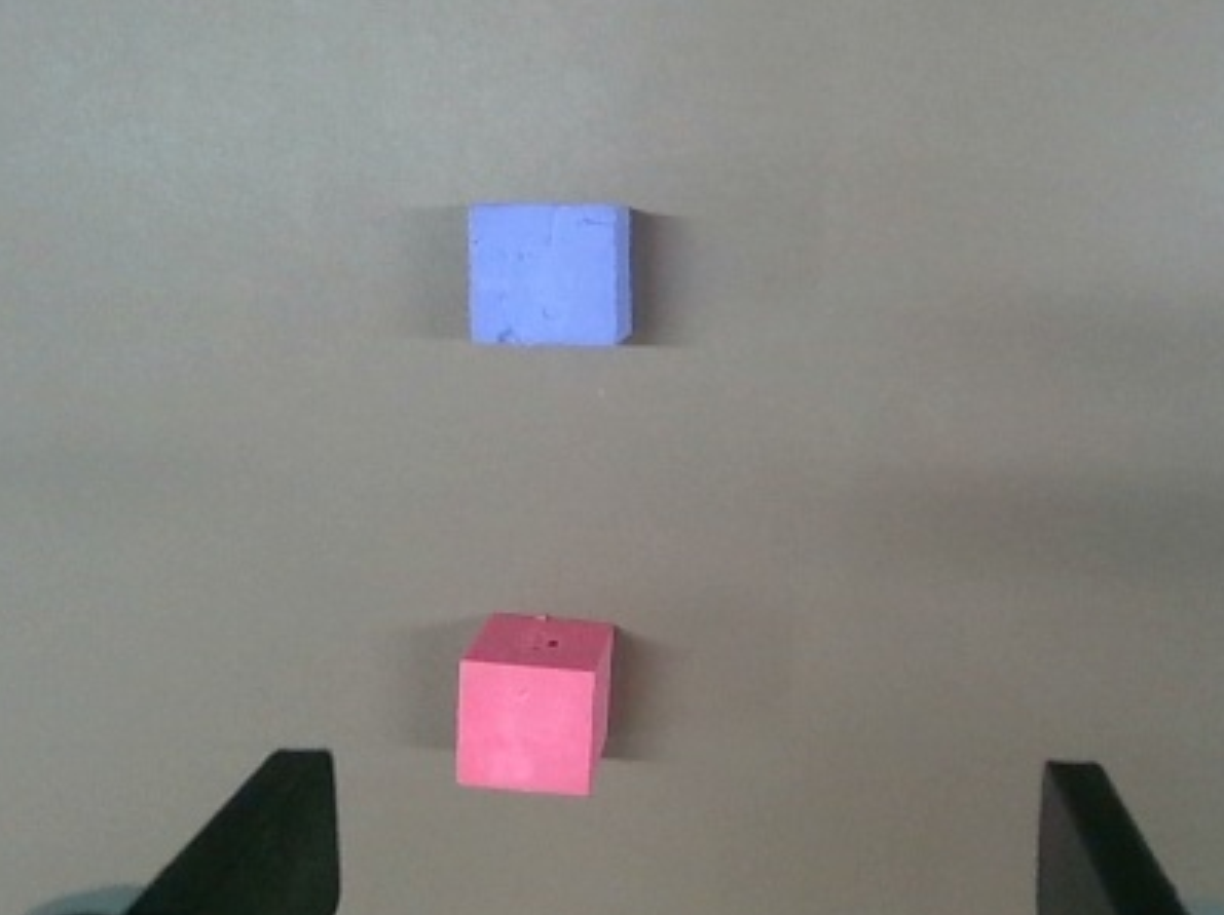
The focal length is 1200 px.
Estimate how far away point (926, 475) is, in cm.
57.1
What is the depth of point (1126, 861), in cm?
12.5
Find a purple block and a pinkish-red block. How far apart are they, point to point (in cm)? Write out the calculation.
Purple block: pixel (550, 275), depth: about 50.0 cm
Pinkish-red block: pixel (531, 707), depth: about 52.7 cm
Difference in the image plane: about 18.9 cm
Depth difference = 52.7 - 50.0 = 2.7 cm
Straight-line distance = sqrt(difference in the image plane^2 + depth difference^2) = sqrt(18.9^2 + 2.7^2) = 19.1 cm
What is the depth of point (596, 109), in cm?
54.9
